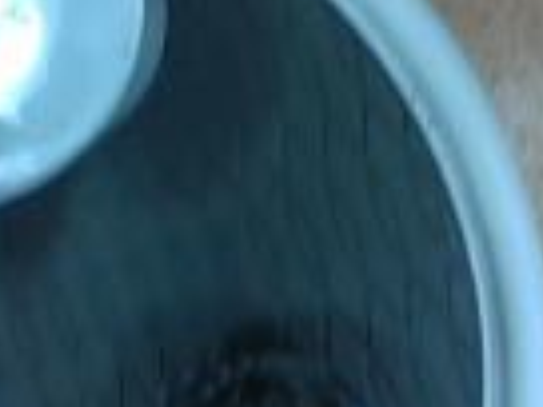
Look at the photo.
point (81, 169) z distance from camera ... 29 centimeters.
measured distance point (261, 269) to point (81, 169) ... 5 centimeters.
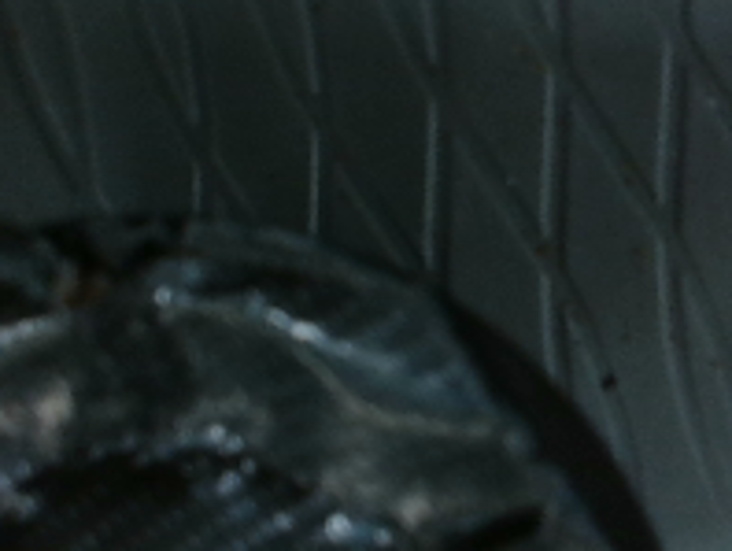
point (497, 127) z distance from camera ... 9 centimeters.
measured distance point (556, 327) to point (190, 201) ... 3 centimeters.
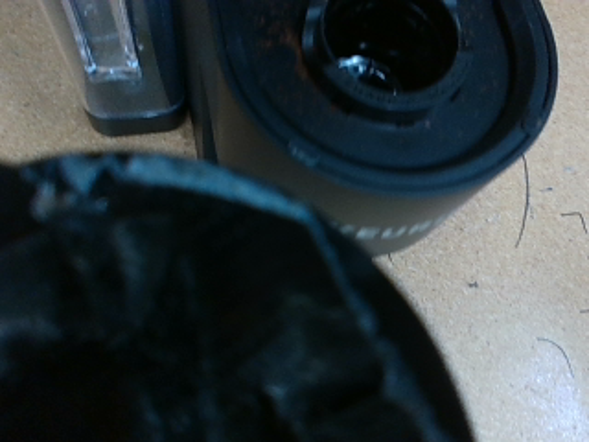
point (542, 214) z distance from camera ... 49 centimeters.
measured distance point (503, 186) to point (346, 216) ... 34 centimeters.
